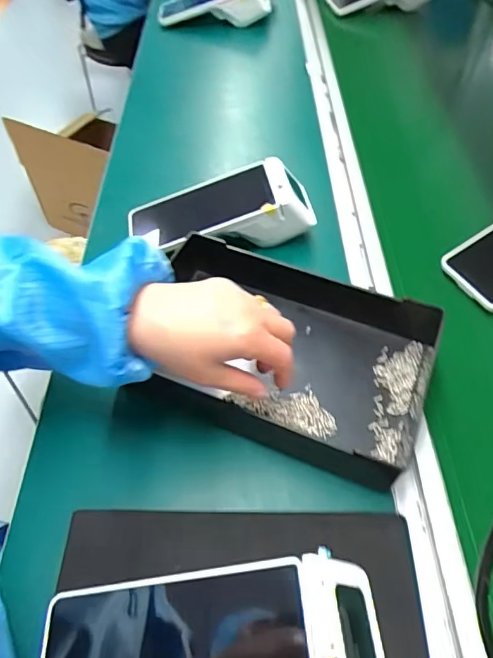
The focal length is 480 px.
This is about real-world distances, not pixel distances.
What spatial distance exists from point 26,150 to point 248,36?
30.42 inches

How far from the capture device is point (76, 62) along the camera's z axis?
181.5 cm

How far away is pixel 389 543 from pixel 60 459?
27.0 centimetres

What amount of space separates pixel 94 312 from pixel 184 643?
1.127ft

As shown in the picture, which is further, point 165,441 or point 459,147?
point 459,147

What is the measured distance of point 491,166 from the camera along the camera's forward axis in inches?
62.99

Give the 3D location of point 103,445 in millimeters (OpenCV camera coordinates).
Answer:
(-123, 101, 413)

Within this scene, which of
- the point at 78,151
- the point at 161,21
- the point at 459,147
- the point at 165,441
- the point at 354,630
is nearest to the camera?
the point at 354,630

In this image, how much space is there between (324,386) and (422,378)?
8.8cm

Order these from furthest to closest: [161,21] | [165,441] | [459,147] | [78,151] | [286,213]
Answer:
1. [459,147]
2. [78,151]
3. [161,21]
4. [286,213]
5. [165,441]

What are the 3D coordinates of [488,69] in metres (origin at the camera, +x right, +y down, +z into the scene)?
(0.643, -0.689, 1.273)

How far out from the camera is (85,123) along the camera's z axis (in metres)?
1.780

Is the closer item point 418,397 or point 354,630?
point 354,630

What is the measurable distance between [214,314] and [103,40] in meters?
1.364

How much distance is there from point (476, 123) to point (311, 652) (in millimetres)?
1589

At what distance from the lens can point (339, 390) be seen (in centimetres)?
43.0

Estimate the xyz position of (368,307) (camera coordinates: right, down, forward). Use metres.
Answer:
(0.115, -0.020, 0.453)

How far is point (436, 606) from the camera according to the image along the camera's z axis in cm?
34.6

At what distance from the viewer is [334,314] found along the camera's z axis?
47.6cm

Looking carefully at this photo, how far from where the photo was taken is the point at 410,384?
42.8 cm

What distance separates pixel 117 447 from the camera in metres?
0.412

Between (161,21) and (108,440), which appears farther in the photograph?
(161,21)

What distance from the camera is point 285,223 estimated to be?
1.675ft
